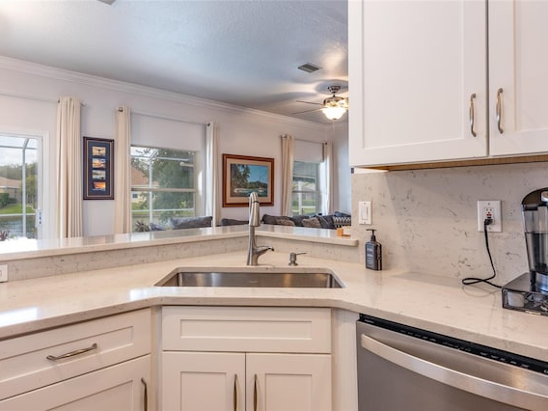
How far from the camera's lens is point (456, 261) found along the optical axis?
1452mm

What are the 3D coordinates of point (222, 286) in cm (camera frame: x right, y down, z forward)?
(-26, 41, 175)

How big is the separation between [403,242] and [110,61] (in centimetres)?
347

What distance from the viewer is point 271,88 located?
4492 millimetres

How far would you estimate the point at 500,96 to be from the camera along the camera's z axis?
1048 mm

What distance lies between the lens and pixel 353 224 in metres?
1.80

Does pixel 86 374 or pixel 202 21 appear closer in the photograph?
pixel 86 374

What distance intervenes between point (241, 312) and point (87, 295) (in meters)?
0.56

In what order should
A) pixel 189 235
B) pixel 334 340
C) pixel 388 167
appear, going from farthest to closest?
pixel 189 235
pixel 388 167
pixel 334 340

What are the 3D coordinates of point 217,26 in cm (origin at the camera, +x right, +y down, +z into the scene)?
(-47, -150, 289)

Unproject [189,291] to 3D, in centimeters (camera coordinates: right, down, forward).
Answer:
(-31, 32, 127)

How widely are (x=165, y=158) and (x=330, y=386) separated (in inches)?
168

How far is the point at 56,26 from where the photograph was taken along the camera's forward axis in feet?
9.38

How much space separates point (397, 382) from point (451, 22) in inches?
45.8

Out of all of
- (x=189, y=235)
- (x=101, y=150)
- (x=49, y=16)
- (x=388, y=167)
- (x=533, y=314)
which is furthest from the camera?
(x=101, y=150)

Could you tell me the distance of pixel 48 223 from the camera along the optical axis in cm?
388

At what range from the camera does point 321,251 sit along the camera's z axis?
6.33 feet

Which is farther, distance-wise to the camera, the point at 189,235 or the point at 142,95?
the point at 142,95

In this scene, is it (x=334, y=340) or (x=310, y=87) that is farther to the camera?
(x=310, y=87)

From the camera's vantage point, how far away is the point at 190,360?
3.98ft

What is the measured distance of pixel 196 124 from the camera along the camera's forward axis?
16.7 ft

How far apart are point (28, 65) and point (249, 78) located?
2356 millimetres

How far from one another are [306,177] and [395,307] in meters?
5.75
